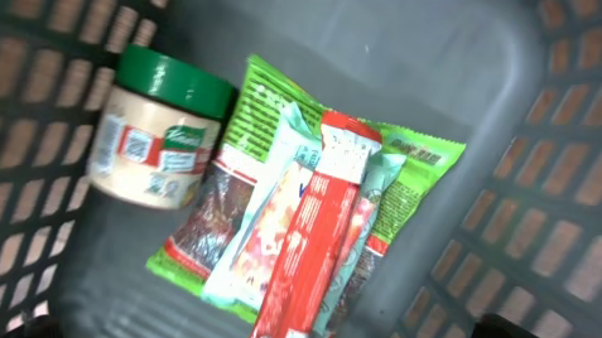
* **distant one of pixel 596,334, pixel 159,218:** pixel 159,218
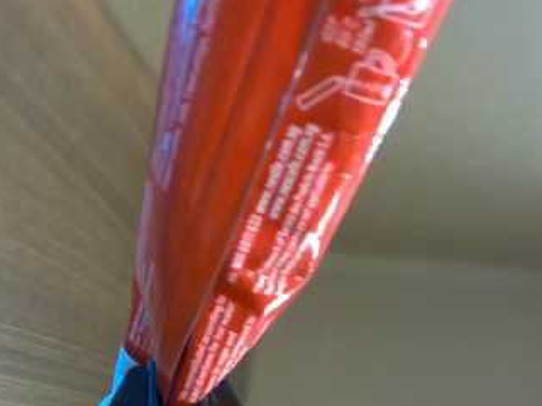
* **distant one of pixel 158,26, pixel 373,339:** pixel 373,339
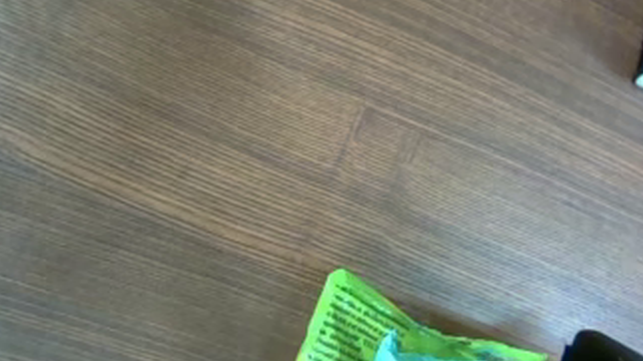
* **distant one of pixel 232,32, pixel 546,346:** pixel 546,346
